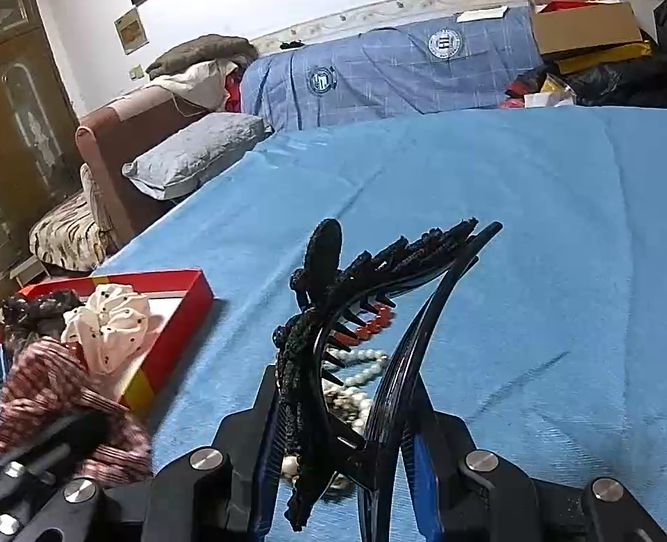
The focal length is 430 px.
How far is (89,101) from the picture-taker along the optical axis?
308.5 centimetres

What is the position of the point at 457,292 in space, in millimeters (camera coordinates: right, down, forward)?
(86, 15, 286)

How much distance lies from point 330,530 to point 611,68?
1.277 metres

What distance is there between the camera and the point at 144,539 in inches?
2.15

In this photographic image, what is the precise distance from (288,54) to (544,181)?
1821 millimetres

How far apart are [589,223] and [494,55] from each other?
1327 millimetres

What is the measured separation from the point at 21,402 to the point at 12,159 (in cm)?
377.7

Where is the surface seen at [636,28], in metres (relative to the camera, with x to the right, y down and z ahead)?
(0.878, -0.700, 0.847)

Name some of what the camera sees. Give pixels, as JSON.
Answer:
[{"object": "black hair clip", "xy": [347, 344]}]

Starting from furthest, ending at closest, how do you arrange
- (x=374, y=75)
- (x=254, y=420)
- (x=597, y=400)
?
(x=374, y=75), (x=597, y=400), (x=254, y=420)

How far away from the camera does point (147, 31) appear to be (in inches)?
92.31

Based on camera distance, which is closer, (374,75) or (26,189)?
(374,75)

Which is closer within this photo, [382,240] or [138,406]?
[138,406]

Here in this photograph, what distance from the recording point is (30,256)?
2.901 metres

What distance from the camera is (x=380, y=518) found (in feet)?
0.300

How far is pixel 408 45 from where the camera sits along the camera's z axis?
1514mm

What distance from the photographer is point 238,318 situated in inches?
13.06

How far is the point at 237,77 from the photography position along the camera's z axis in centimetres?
204.3
